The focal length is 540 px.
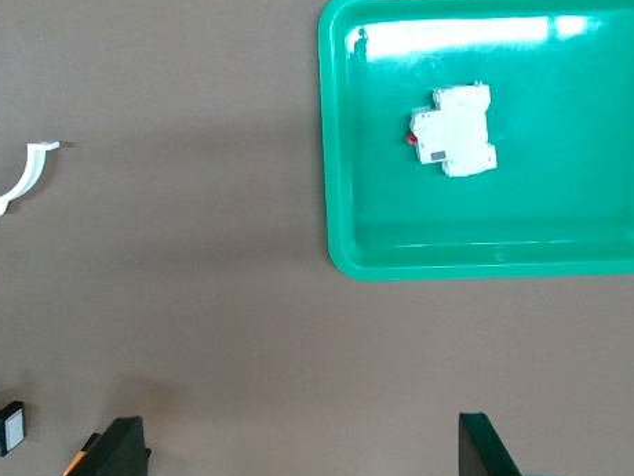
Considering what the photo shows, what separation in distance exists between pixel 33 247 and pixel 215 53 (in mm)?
277

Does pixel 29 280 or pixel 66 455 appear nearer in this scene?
pixel 29 280

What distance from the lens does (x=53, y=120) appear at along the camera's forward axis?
1.706ft

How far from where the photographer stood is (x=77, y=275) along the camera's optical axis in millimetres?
565

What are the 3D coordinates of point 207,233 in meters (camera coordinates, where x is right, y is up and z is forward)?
(-0.110, 0.004, 0.542)

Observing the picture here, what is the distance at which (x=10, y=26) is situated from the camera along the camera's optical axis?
49.7cm

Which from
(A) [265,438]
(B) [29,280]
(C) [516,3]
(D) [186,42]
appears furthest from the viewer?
(A) [265,438]

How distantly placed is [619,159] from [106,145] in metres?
0.491

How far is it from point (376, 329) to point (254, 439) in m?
0.195

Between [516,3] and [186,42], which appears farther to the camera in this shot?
[186,42]

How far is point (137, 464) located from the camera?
0.484 ft

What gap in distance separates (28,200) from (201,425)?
0.995 feet

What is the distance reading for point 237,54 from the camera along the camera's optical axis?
1.606 ft

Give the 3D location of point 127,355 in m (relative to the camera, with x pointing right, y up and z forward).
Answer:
(-0.206, -0.127, 0.588)

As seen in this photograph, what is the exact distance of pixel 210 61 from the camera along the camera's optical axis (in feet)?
1.618

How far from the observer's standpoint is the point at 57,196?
1.777 ft

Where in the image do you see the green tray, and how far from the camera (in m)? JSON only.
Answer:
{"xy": [554, 200], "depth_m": 0.505}

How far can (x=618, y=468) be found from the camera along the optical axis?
0.587 meters
